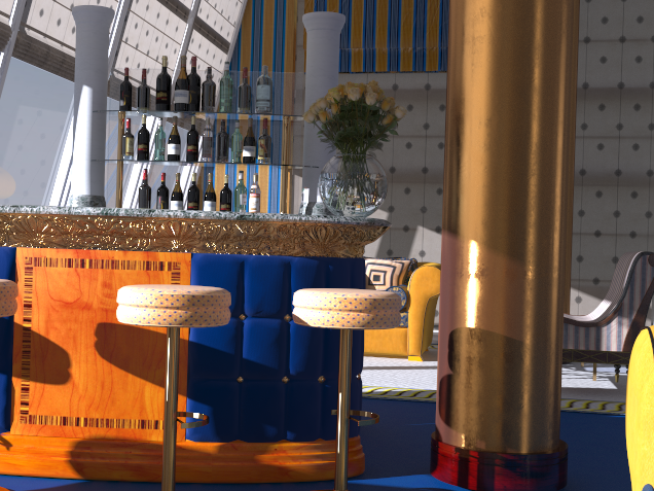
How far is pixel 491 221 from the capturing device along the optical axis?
3.58 m

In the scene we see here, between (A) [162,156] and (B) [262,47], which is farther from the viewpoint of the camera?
(B) [262,47]

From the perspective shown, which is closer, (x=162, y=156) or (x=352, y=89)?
(x=352, y=89)

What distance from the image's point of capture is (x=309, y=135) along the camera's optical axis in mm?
4902

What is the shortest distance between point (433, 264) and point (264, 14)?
12.0ft

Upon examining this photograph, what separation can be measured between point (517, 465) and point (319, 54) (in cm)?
243

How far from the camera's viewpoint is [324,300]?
10.3 feet

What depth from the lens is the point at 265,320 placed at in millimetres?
3607

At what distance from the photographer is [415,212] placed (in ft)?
32.7

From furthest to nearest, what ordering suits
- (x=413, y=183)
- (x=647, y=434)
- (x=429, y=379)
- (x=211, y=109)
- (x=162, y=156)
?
(x=413, y=183), (x=429, y=379), (x=211, y=109), (x=162, y=156), (x=647, y=434)

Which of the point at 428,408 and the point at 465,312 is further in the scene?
the point at 428,408

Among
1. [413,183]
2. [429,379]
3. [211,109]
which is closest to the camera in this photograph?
[211,109]

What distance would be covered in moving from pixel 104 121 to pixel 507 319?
8.26ft

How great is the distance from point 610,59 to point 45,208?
7556 mm

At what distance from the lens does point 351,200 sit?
12.1ft

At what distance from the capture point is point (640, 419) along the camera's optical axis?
1.36 meters

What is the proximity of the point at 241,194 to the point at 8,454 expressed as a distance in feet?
6.07

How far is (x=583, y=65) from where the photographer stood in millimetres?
9676

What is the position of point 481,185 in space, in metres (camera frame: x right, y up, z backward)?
(0.60, 0.23, -3.60)

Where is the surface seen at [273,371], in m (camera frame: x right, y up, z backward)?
(-0.21, -0.50, -3.61)

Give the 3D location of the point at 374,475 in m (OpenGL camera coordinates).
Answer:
(0.20, -0.96, -3.82)

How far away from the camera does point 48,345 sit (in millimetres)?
3555

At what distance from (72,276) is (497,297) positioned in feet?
5.45
